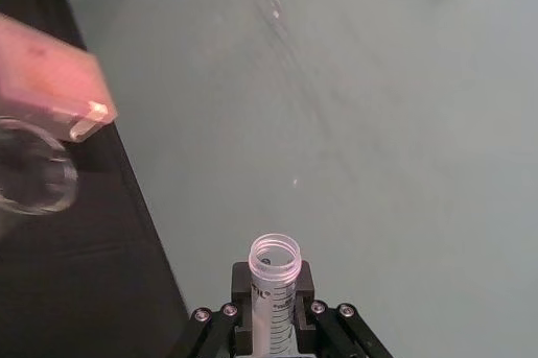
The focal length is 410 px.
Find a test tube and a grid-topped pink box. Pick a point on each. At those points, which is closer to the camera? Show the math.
Test tube: at (276, 262), depth ≈ 14.6 cm
Grid-topped pink box: at (25, 74), depth ≈ 33.9 cm
Comparison: 14.6 < 33.9
Closer: test tube
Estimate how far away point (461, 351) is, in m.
0.60
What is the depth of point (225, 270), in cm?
79.4
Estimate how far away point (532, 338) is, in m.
0.56
